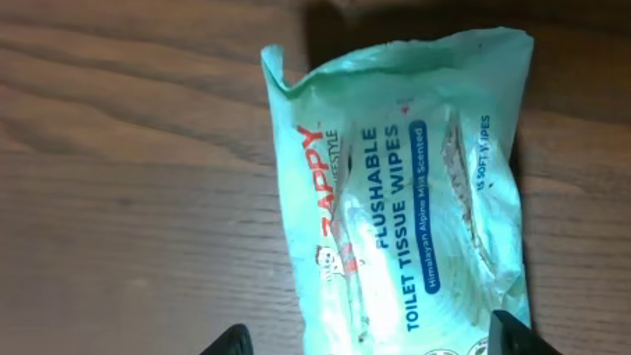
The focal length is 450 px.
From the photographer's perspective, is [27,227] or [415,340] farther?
[27,227]

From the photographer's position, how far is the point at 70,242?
0.633ft

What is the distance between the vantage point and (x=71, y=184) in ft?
0.60

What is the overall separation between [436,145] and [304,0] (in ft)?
0.21

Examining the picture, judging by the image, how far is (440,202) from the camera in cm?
11.9

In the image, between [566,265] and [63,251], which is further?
[63,251]

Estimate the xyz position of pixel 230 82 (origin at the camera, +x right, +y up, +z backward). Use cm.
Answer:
(-2.8, 3.2, -15.6)

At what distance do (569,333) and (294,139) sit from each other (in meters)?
0.12

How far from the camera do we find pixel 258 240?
0.560ft

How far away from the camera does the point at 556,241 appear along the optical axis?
143mm

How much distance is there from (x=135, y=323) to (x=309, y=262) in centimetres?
10.9

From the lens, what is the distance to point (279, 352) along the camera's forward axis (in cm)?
18.3

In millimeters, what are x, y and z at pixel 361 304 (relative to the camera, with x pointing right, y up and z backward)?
(13, -35, -124)

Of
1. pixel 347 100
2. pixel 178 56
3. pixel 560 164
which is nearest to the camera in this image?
pixel 347 100

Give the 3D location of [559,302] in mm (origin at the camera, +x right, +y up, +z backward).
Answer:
(85, -44, -148)

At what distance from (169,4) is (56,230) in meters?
0.10

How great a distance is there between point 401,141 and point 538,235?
0.216 feet

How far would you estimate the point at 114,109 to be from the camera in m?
0.17

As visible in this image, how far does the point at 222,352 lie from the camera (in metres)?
0.08

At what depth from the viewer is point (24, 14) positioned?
0.17 metres

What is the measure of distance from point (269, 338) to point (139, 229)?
0.220 feet

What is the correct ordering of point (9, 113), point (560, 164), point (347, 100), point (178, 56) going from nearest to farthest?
1. point (347, 100)
2. point (560, 164)
3. point (178, 56)
4. point (9, 113)
